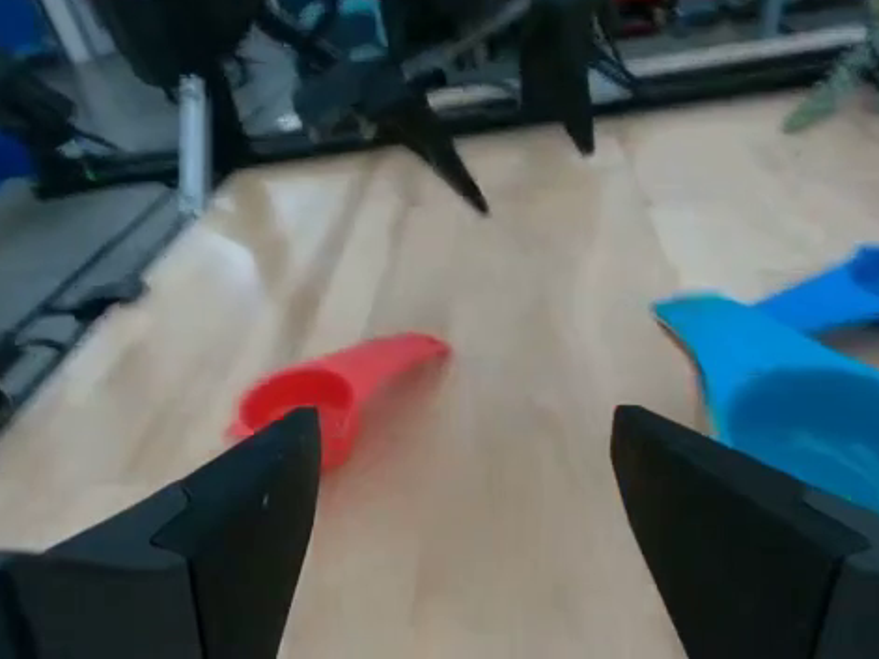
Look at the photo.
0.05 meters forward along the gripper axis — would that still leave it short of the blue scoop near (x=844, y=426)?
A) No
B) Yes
B

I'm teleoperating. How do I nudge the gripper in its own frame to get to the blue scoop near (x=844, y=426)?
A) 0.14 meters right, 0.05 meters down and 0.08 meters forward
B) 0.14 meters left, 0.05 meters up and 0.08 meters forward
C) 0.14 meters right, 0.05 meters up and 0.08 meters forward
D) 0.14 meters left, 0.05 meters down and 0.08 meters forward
A

